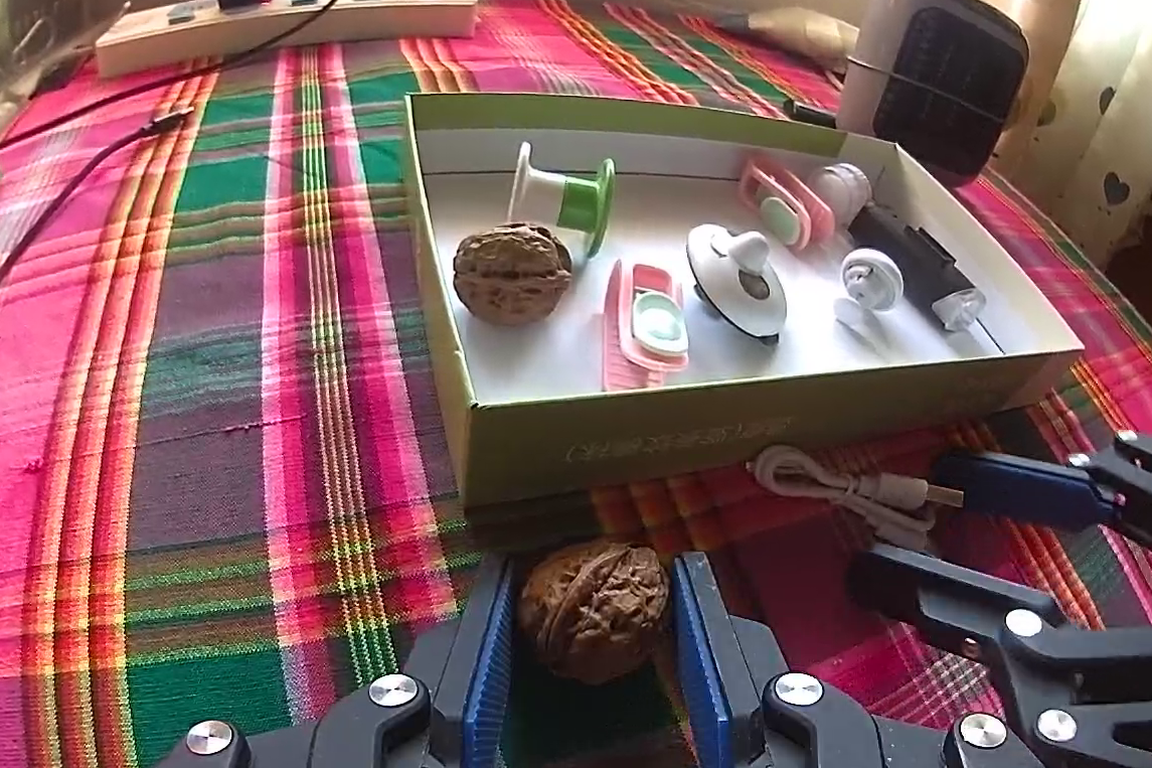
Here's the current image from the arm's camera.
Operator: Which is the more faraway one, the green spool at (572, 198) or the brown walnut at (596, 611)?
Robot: green spool
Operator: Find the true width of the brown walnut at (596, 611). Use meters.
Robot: 0.028
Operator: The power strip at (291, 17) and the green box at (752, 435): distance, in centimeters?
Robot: 35.5
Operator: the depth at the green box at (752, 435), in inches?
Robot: 5.8
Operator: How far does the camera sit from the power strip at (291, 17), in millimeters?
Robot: 285
